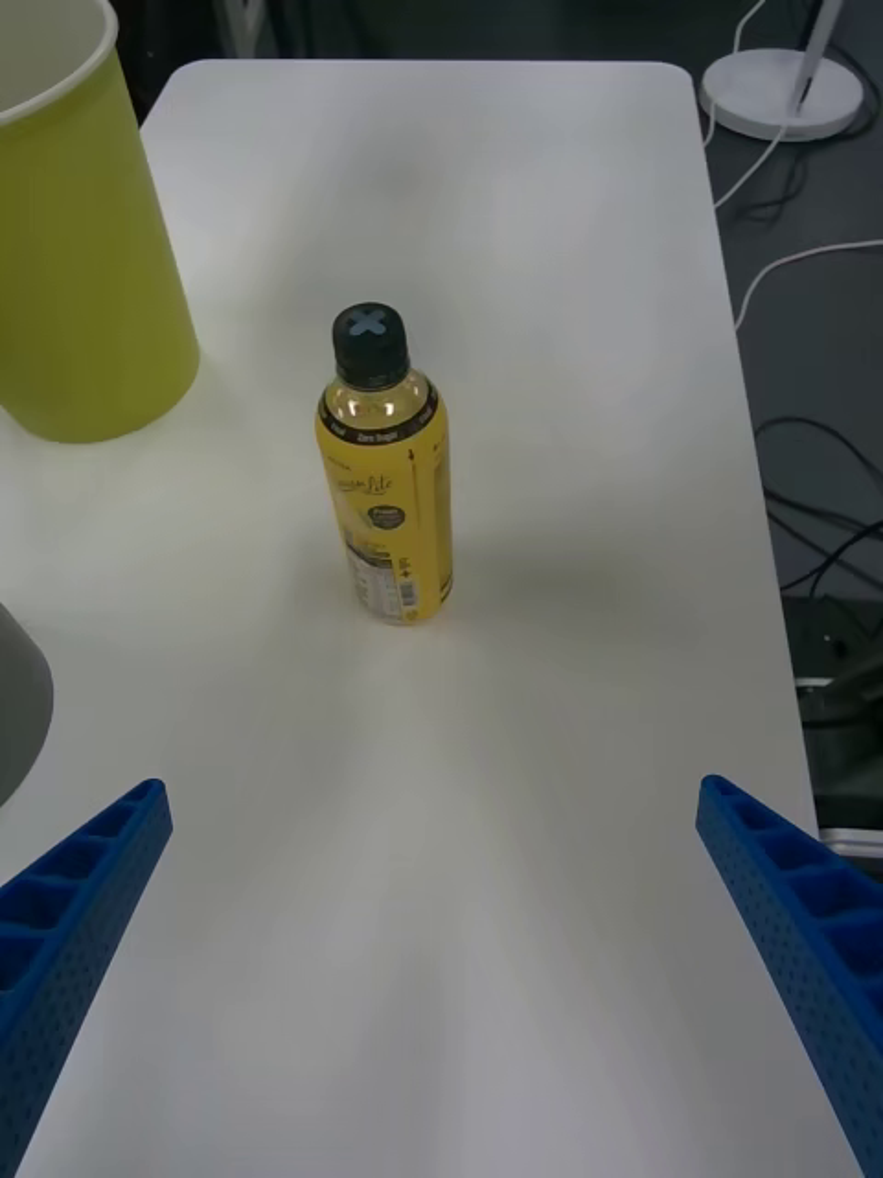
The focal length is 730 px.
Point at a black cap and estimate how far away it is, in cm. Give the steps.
Location: (366, 345)
Endpoints: (364, 304), (377, 388)
Apparent span = sqrt((377 - 364)**2 + (388 - 304)**2) = 85 px
Actual span ~ 3.5 cm
Distance from the camera = focal length * actual span / apparent span = 730 * 3.5 / 85 = 30.1 cm
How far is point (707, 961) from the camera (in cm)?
35.5
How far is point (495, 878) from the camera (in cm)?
37.7
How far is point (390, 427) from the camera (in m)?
0.32
